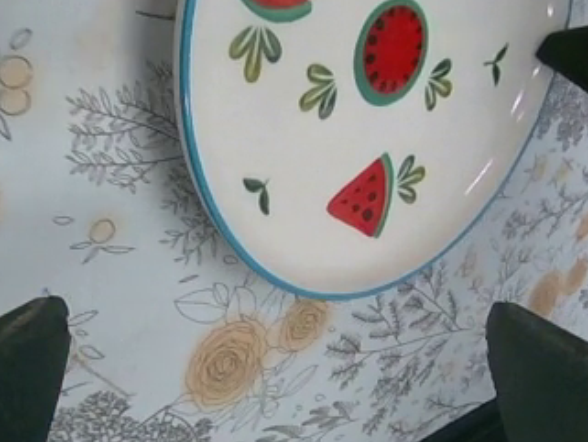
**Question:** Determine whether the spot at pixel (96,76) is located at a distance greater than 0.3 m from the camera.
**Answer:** No.

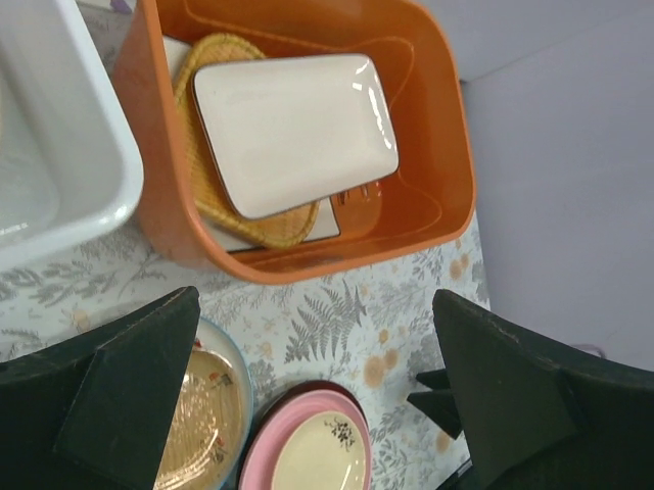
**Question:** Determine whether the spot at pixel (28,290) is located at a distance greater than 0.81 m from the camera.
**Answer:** No.

